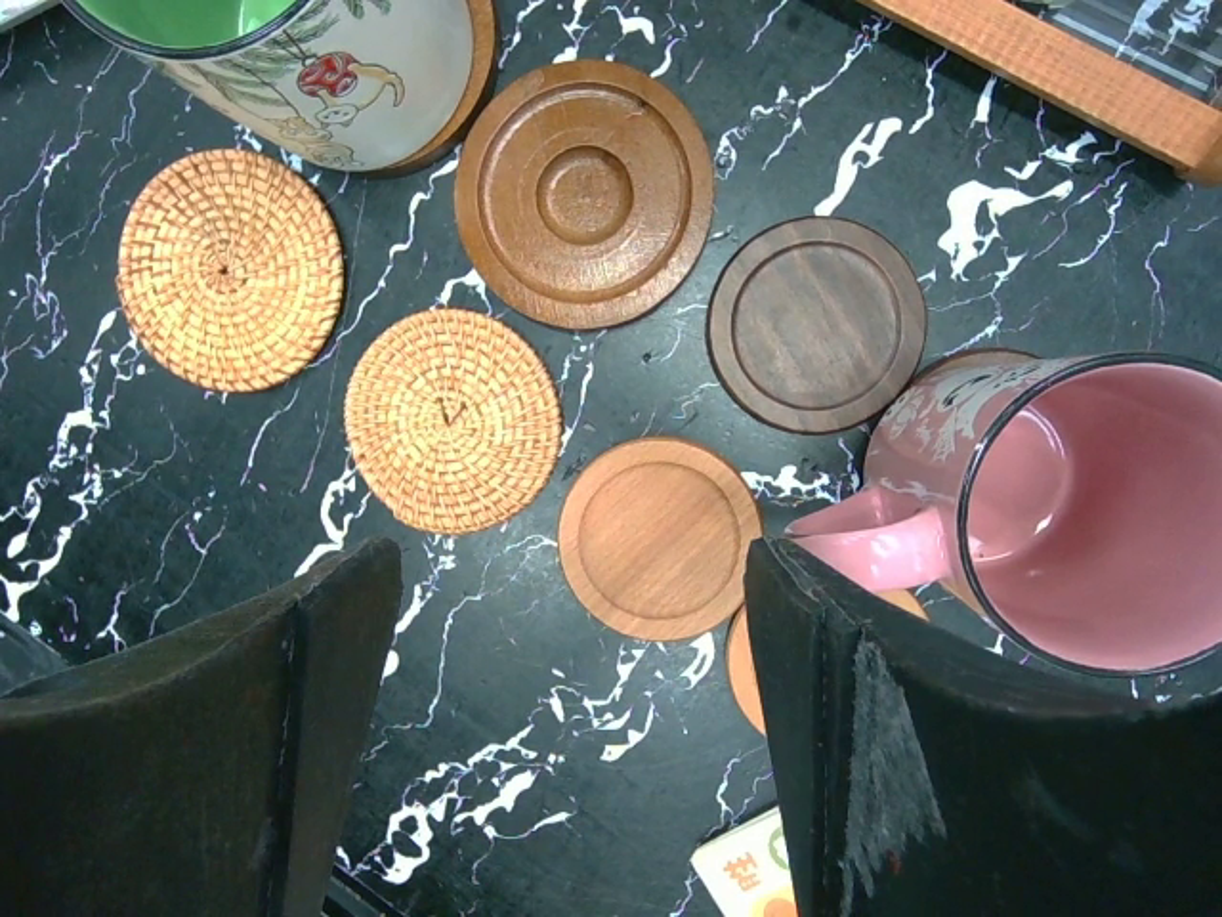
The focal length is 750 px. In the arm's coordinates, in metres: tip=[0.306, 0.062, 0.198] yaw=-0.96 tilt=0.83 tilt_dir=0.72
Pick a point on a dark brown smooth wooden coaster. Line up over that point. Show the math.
Dark brown smooth wooden coaster: at (583, 186)
Spot straight below the gripper: (632, 482)
Offset right in the image ~ -0.020 m
Offset up in the image ~ 0.124 m
Image right, in the arm's axes = (cos(yaw), sin(yaw)) = (cos(-0.96), sin(-0.96)) = (0.574, -0.819)
Image up, in the arm's axes = (-sin(yaw), cos(yaw)) = (0.819, 0.574)
Move = offset right * image right + offset up * image up = -0.020 * (0.574, -0.819) + 0.124 * (0.819, 0.574) = (0.090, 0.088) m
New position = tip + move = (0.306, 0.062) + (0.090, 0.088) = (0.396, 0.150) m
Distance to move = sqrt(0.090**2 + 0.088**2) = 0.126 m
Lined up before moving (within 0.02 m)? 0.126 >= 0.02, so no
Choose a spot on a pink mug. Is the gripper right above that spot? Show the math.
Pink mug: at (1051, 488)
Spot straight below the gripper: (632, 482)
Offset right in the image ~ 0.173 m
Offset up in the image ~ -0.001 m
Image right, in the arm's axes = (cos(yaw), sin(yaw)) = (cos(-0.96), sin(-0.96)) = (0.574, -0.819)
Image up, in the arm's axes = (-sin(yaw), cos(yaw)) = (0.819, 0.574)
Move = offset right * image right + offset up * image up = 0.173 * (0.574, -0.819) + (-0.001) * (0.819, 0.574) = (0.098, -0.142) m
New position = tip + move = (0.306, 0.062) + (0.098, -0.142) = (0.404, -0.080) m
Distance to move = sqrt(0.098**2 + (-0.142)**2) = 0.173 m
Lined up (within 0.02 m)? 0.173 >= 0.02, so no
